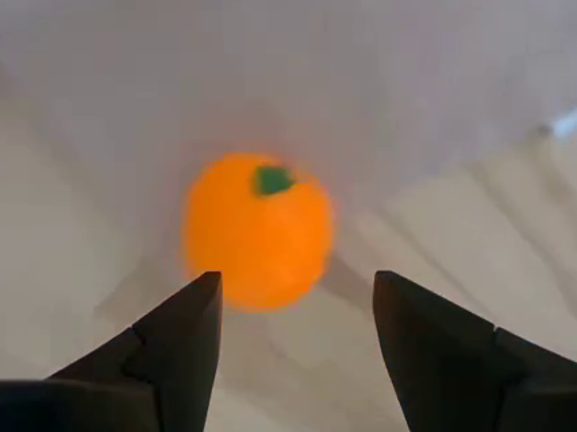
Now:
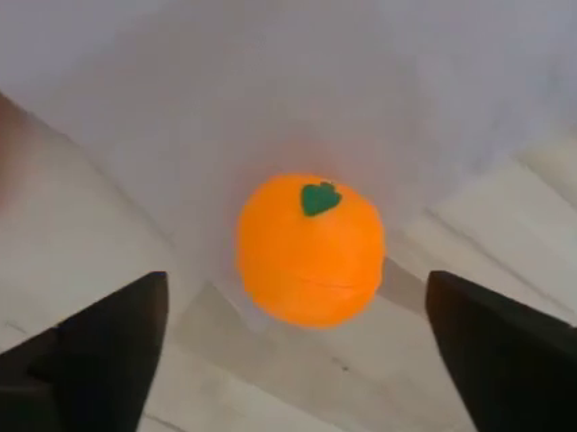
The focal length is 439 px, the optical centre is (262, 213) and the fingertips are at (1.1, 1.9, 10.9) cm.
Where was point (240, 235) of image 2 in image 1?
[186, 211]
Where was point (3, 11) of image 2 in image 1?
out of view
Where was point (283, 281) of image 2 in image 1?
[226, 262]
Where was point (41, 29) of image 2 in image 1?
out of view
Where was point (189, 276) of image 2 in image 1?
[128, 248]
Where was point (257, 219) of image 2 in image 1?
[206, 196]
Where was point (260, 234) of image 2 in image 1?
[207, 211]
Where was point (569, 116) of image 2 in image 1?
[514, 133]
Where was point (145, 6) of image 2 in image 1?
out of view
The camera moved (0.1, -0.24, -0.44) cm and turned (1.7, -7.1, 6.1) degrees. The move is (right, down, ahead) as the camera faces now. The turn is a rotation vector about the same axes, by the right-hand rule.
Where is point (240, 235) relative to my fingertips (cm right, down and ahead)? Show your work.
In image 1: (186, 211)
Lens distortion: small
With the camera's turn undone = (186, 211) rotated by (-1.7, 7.1, -6.1) degrees = (242, 229)
Shift in y = 229 - 235 = -6 px, too small to triangulate
Estimated depth ≈ 15.8 cm
Right of the camera = (x - centre x) * depth / focal length = (240 - 262) * 15.8 / 439 = -0.8 cm
Down from the camera = (y - centre y) * depth / focal length = (235 - 213) * 15.8 / 439 = 0.8 cm
From the fingertips = (right, down, depth) - fingertips = (-0.8, 0.8, 15.8) - (1.1, 1.9, 10.9) = (-1.9, -1.1, 4.9) cm
If I closed now, would that point be between the fingertips? no
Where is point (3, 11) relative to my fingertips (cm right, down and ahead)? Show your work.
In image 1: out of view, so can't triangulate
Estimated depth ≈ 13.5 cm
Right of the camera ≈ -8.1 cm
Down from the camera ≈ -6.3 cm
From the fingertips = (right, down, depth) - fingertips = (-8.1, -6.3, 13.5) - (1.1, 1.9, 10.9) = (-9.2, -8.2, 2.6) cm
If I closed now, would that point be between the fingertips? no
